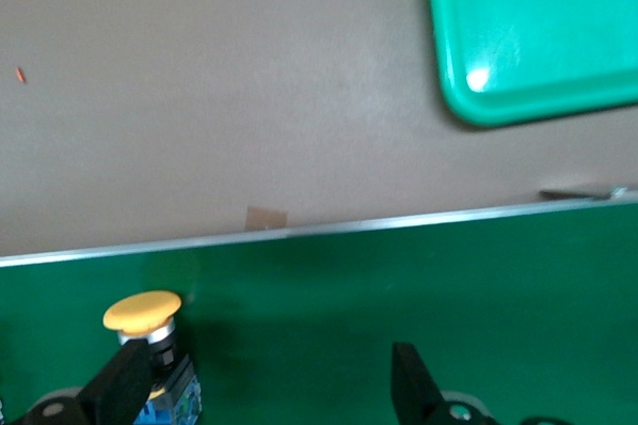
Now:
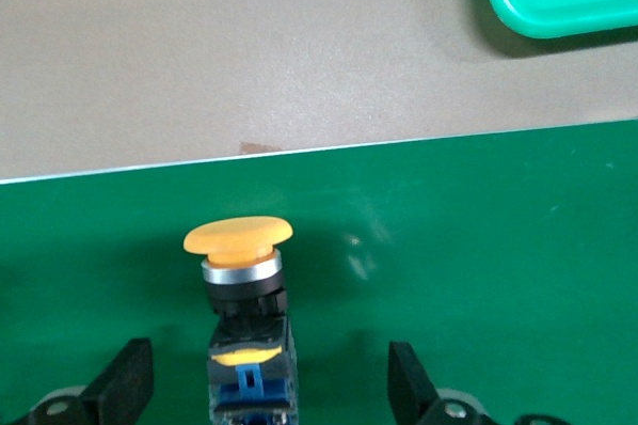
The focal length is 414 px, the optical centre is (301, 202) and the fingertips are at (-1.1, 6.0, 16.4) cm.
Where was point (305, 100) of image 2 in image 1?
[299, 172]
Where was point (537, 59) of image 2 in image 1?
[491, 134]
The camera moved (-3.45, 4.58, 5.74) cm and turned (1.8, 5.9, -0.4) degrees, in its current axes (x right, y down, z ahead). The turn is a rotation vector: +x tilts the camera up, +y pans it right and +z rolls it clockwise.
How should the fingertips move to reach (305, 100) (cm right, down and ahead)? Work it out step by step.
In image 1: (299, 172)
Lens distortion: small
With the camera's turn undone = (299, 172) rotated by (-1.8, -5.9, 0.4) degrees = (256, 185)
Disparity in y = 185 − 100 = 85 px
Pixels from centre = 185 − 202 = -17 px
Depth = (focal length × move down − pixels from centre × move ahead) / disparity = (414 × 4.58 − (-17) × 5.74) / 85 = (1896.12 − (-97.58)) / 85 = 1993.7 / 85 = 23.5 cm
Right of the camera = (x − centre x) × depth / focal length = (305 − 301) × 23.5 / 414 = 0.2 cm
Down from the camera = (y − centre y) × depth / focal length = (100 − 202) × 23.5 / 414 = -5.8 cm
From the fingertips = (right, down, depth) − fingertips = (0.2, -5.8, 23.5) − (-1.1, 6.0, 16.4) = (1.3, -11.8, 7.1) cm
Between the fingers? no
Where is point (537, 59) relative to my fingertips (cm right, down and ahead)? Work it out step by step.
In image 1: (491, 134)
Lens distortion: small
With the camera's turn undone = (491, 134) rotated by (-1.8, -5.9, 0.4) degrees = (441, 151)
Disparity in x = 441 − 537 = -96 px
Pixels from centre = 441 − 301 = 140 px
Depth = (focal length × move right − pixels from centre × move ahead) / disparity = (414 × (-3.45) − 140 × 5.74) / (-96) = (-1428.3 − 803.6) / (-96) = -2231.9 / (-96) = 23.2 cm
Right of the camera ≈ 13.4 cm
Down from the camera ≈ -8.1 cm
From the fingertips = (right, down, depth) − fingertips = (13.4, -8.1, 23.2) − (-1.1, 6.0, 16.4) = (14.5, -14.1, 6.8) cm
Between the fingers? no
